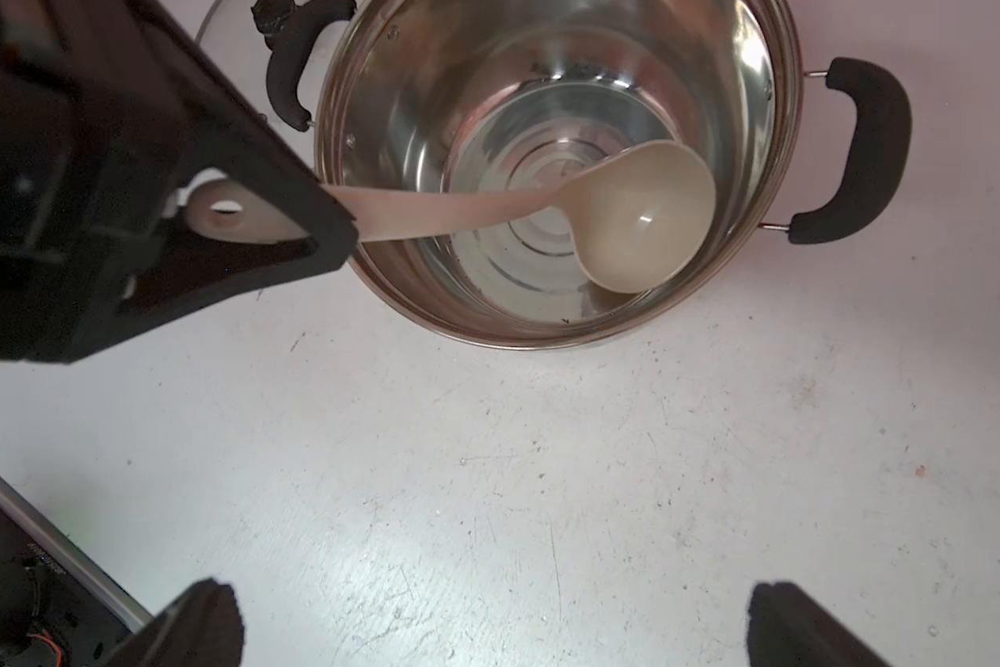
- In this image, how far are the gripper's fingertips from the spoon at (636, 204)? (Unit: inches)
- Around 10.7 in to the spoon at (636, 204).
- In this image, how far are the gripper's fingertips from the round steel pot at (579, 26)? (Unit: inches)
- Around 14.5 in to the round steel pot at (579, 26).
